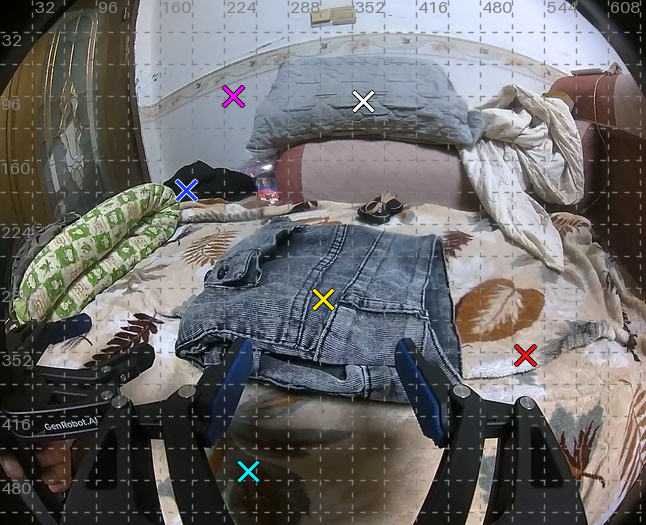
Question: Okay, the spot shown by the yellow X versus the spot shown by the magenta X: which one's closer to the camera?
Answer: The spot shown by the yellow X

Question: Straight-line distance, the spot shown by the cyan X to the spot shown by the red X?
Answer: Around 25.5cm

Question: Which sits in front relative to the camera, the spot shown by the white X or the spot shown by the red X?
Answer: The spot shown by the red X

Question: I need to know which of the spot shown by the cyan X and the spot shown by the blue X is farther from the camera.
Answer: The spot shown by the blue X

